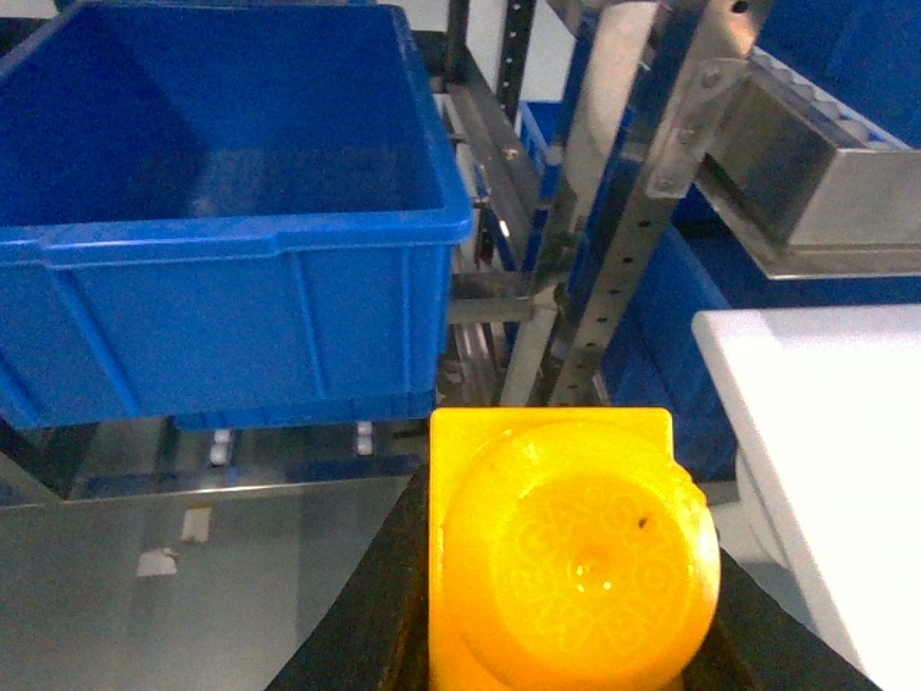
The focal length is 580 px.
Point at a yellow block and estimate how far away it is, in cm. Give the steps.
Position in the image: (569, 554)
Endpoints: (429, 549), (718, 549)
Apparent span = 718 - 429 = 289 px
Actual span ≈ 3.3 cm
Distance from the camera = focal length × actual span / apparent span = 580 × 3.3 / 289 = 6.6 cm
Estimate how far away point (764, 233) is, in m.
0.446
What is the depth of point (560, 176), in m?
0.543
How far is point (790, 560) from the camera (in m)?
0.384
